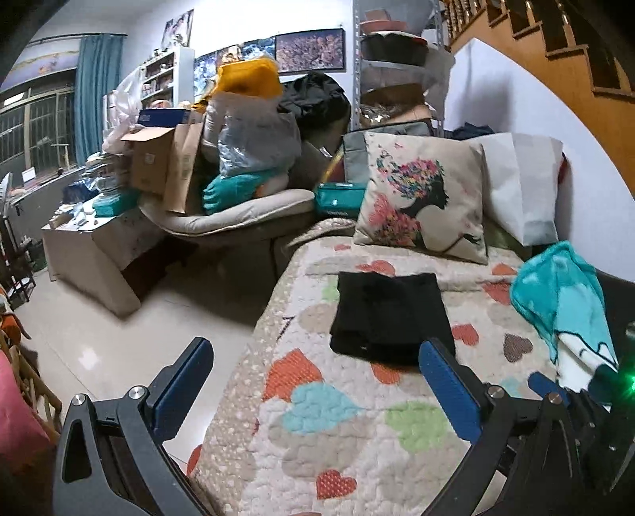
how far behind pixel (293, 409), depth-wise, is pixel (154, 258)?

75.7 cm

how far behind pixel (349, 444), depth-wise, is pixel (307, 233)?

47.1 cm

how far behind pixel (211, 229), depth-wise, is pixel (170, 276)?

43.5 cm

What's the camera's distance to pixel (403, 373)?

32.5 cm

